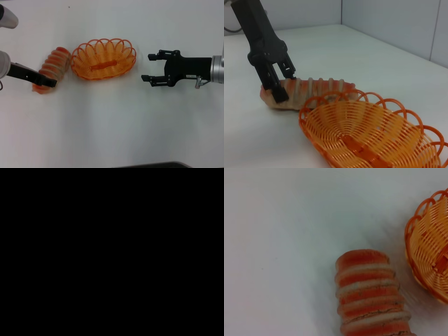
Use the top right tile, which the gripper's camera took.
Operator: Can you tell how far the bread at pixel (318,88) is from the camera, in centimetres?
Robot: roughly 39.4 centimetres
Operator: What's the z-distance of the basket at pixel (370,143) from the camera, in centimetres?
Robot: roughly 32.2 centimetres
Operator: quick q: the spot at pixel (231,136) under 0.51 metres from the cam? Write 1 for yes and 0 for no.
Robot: 1
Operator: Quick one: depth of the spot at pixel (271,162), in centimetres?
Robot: roughly 30.4 centimetres
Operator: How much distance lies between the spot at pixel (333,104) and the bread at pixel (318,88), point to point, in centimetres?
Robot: roughly 4.6 centimetres
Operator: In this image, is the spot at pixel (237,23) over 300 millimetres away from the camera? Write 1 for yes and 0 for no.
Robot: 1
